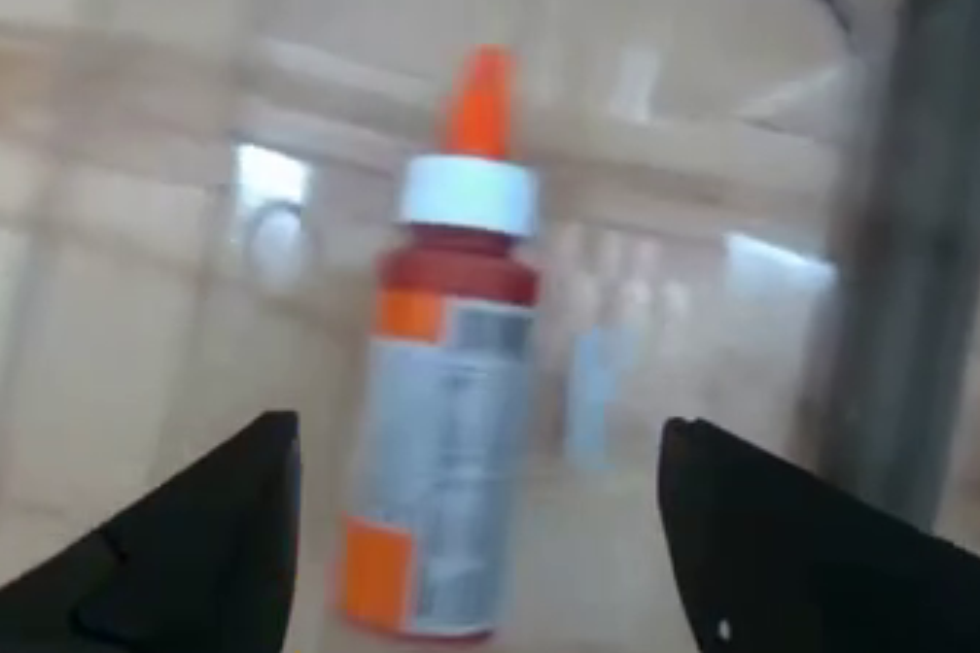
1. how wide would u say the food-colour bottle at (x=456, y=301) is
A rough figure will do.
30 millimeters
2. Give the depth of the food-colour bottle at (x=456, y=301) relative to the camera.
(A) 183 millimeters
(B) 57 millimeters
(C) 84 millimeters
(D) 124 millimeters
A
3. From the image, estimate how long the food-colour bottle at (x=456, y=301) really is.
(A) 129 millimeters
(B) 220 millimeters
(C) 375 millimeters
A
